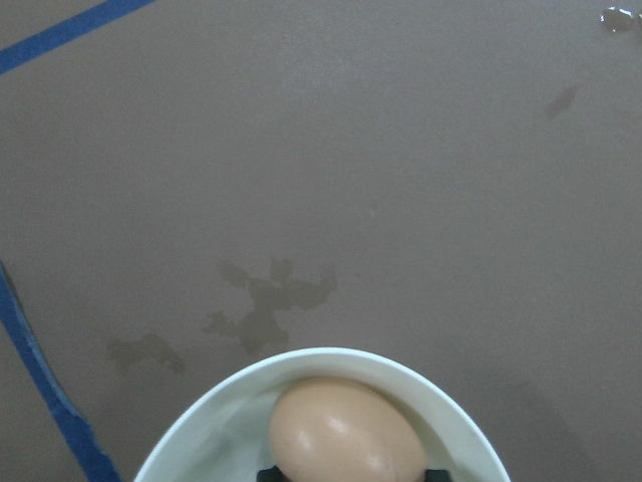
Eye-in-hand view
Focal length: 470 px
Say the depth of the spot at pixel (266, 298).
190 mm

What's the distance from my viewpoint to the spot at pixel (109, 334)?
182 mm

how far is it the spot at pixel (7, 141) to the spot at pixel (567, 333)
249 mm

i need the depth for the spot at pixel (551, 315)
201 mm

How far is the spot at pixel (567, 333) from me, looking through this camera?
201 mm

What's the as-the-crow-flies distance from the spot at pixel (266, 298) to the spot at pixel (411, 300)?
61 mm

